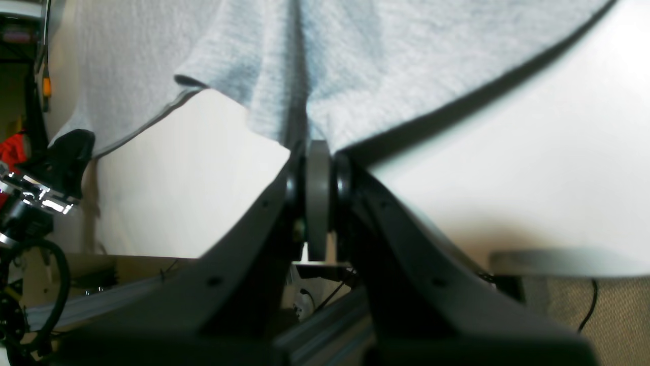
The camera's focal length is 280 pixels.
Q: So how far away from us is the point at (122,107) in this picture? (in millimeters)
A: 315 millimeters, roughly.
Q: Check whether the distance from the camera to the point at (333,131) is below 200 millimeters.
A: Yes
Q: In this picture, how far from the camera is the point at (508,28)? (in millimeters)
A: 82 millimeters, roughly.
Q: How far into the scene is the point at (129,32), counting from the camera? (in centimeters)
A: Somewhere near 28 centimeters.
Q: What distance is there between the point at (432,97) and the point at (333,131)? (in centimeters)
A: Looks like 4 centimeters.
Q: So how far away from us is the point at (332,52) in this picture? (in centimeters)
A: I'd say 11 centimeters.
